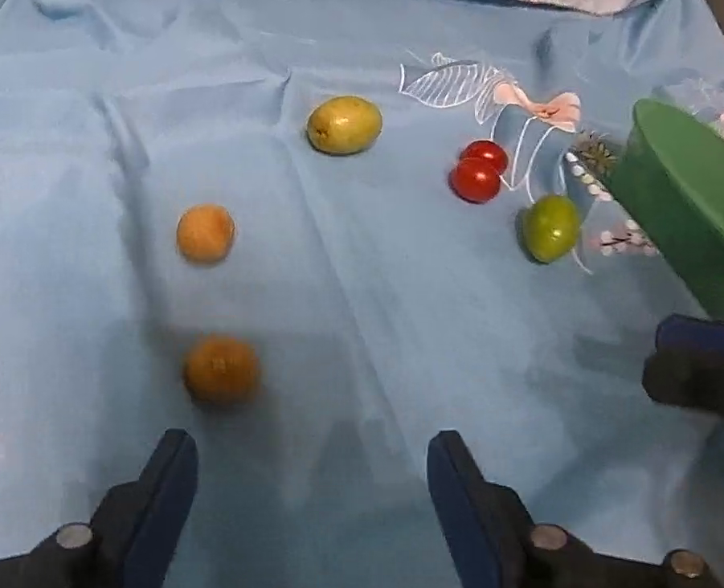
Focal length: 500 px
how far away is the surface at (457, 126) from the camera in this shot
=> approximately 33.4 cm
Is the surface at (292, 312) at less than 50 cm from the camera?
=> yes
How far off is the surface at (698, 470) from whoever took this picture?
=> approximately 19.2 cm
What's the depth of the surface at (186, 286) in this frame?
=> approximately 20.3 cm
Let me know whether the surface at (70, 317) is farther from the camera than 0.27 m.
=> no
